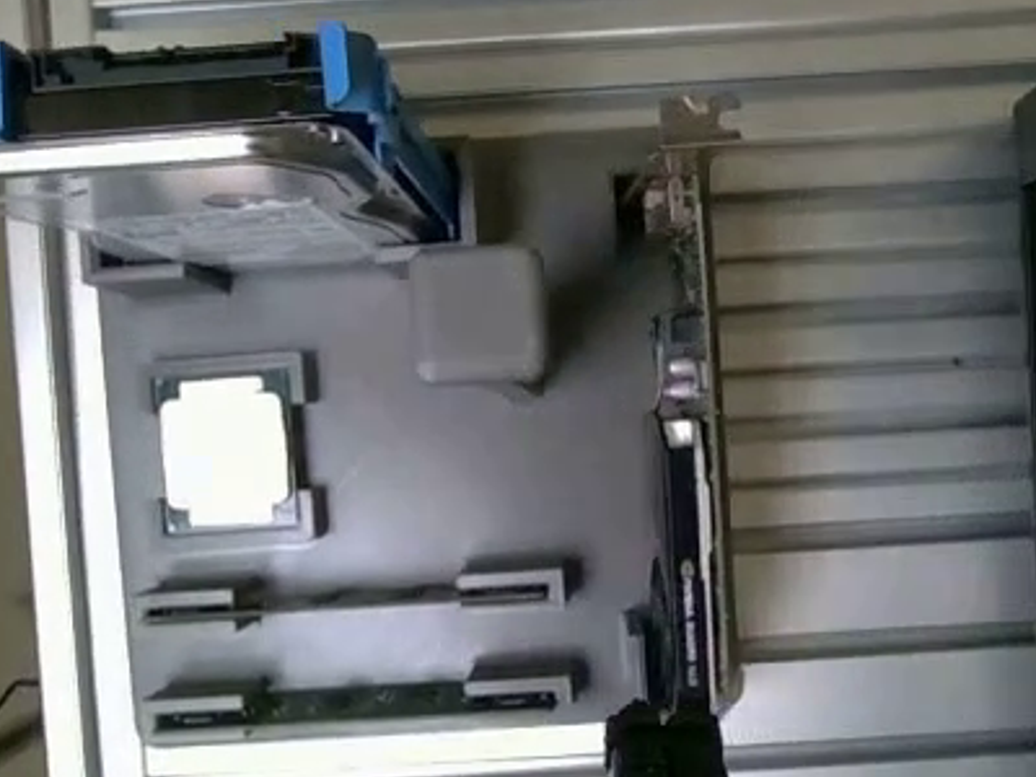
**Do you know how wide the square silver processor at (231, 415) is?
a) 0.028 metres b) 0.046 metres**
b)

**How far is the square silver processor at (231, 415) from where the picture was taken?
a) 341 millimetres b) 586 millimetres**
a)

